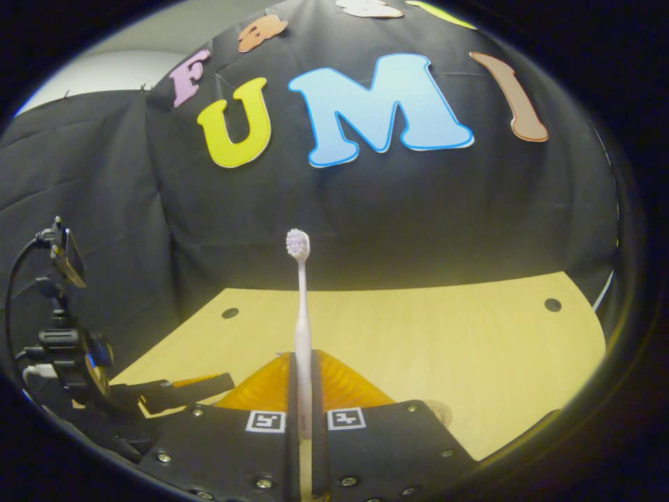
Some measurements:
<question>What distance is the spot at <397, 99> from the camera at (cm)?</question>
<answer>about 35.8 cm</answer>
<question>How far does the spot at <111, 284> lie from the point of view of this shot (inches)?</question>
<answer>about 20.6 in</answer>
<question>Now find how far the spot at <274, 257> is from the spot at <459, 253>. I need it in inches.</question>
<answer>about 20.1 in</answer>
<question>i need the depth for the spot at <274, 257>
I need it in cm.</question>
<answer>about 64.8 cm</answer>
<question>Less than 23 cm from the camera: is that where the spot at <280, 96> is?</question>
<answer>no</answer>
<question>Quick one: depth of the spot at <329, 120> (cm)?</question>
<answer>about 42.9 cm</answer>
